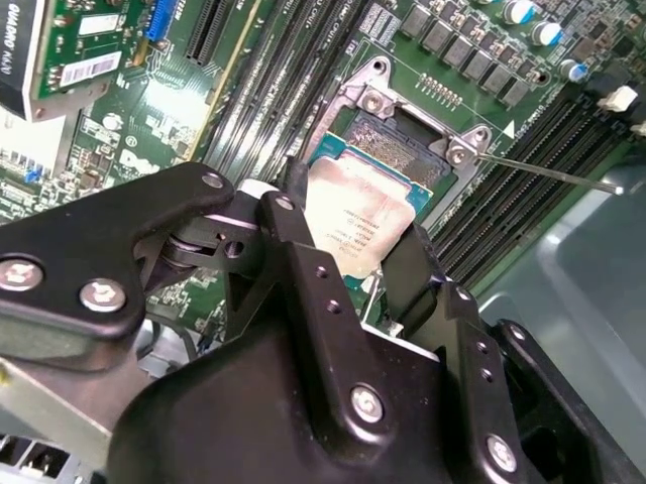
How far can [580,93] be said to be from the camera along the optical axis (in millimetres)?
159

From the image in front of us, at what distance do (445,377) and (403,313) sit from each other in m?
0.046

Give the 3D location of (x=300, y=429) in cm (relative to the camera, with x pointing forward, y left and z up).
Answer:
(6.3, 0.3, -3.0)

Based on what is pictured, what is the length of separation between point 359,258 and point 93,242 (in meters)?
0.106

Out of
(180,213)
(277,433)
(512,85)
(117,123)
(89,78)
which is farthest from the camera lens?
(117,123)

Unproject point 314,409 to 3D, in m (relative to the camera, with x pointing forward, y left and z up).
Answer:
(0.064, 0.001, -0.028)

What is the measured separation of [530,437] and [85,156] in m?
0.214

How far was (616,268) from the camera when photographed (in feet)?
0.546

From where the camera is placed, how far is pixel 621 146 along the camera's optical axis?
18.1cm

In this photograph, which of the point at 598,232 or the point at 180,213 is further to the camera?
the point at 598,232

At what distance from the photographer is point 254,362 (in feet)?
0.227

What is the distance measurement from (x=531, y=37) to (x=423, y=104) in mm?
49

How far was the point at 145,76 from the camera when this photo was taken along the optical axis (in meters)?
0.175

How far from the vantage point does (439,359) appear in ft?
0.318

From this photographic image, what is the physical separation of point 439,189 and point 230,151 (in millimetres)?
102

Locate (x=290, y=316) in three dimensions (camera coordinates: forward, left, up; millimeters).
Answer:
(81, 6, -16)

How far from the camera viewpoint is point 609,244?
0.575 feet

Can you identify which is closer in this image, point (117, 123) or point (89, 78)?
point (89, 78)

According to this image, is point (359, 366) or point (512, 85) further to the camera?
point (512, 85)

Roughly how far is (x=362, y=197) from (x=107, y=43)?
0.101 m

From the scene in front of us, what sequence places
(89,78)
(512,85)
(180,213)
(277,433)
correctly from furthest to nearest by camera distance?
(512,85), (89,78), (180,213), (277,433)

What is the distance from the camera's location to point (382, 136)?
182 millimetres

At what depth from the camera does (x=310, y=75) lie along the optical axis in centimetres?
17.1
